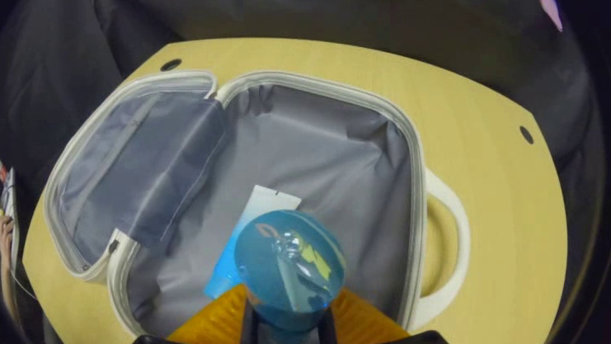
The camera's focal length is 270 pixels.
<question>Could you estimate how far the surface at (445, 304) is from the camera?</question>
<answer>roughly 9 inches</answer>
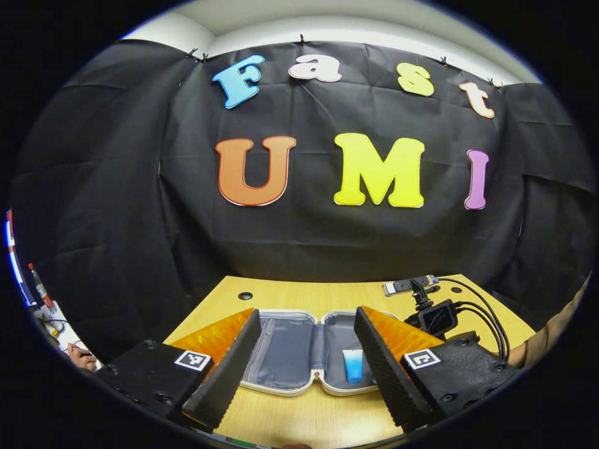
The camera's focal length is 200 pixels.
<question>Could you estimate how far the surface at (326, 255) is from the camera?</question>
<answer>roughly 28 inches</answer>
